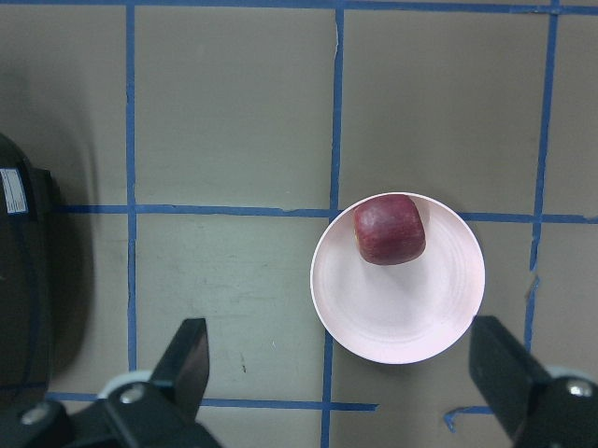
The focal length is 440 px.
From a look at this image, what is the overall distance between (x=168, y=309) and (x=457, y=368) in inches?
14.14

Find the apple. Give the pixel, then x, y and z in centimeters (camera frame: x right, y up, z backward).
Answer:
(390, 230), at (8.5, -0.8, -44.4)

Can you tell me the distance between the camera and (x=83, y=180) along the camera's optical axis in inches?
20.36

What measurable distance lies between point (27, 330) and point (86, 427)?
0.428 meters

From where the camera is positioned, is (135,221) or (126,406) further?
(135,221)

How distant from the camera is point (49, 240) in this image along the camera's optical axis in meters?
0.525

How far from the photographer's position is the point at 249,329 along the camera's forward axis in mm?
532

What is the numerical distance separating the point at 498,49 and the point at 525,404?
1.603ft

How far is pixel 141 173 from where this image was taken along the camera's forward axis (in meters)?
0.516

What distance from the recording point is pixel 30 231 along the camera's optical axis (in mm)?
449

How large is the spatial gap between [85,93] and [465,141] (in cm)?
44.6

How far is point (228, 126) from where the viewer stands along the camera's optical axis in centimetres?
51.1

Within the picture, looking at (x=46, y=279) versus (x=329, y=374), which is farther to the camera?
(x=329, y=374)

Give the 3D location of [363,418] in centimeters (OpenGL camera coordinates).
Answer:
(7.0, -24.4, -54.1)

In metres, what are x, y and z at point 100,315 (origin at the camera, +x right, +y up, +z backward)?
(-0.251, -0.114, -0.532)

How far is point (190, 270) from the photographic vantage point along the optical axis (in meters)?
0.526

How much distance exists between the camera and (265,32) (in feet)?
1.642

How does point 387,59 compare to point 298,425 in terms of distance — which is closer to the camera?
point 387,59

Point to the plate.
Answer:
(401, 317)
